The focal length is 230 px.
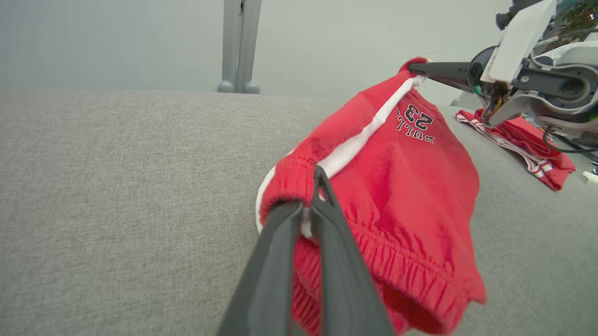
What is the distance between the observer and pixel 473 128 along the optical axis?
422 mm

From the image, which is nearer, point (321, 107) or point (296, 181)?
point (296, 181)

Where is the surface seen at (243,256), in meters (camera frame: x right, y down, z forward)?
(-0.035, 0.061, 0.141)

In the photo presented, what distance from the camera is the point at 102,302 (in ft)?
0.351

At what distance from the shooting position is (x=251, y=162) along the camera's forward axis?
0.202m

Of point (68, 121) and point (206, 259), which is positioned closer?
point (206, 259)

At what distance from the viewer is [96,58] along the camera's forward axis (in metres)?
0.450

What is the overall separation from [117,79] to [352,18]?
585 mm

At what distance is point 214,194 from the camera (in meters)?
0.168

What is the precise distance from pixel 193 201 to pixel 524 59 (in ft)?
0.944

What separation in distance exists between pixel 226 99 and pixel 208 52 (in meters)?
0.325

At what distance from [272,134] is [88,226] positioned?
0.535 ft

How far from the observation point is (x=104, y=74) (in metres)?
0.476

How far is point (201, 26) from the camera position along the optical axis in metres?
0.484

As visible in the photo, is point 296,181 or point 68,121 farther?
point 68,121

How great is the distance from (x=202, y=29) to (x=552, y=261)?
663mm

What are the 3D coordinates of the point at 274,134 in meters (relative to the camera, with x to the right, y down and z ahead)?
(-0.027, -0.027, 0.243)

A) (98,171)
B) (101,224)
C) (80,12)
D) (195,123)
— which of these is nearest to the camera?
(101,224)

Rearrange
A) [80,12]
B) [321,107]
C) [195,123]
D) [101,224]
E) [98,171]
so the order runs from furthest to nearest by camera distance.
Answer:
[80,12] > [321,107] > [195,123] > [98,171] > [101,224]

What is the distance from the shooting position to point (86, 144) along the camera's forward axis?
0.175m

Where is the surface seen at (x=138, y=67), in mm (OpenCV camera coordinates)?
(-359, -203, 494)

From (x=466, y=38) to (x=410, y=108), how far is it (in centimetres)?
77.3

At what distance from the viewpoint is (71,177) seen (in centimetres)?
15.1
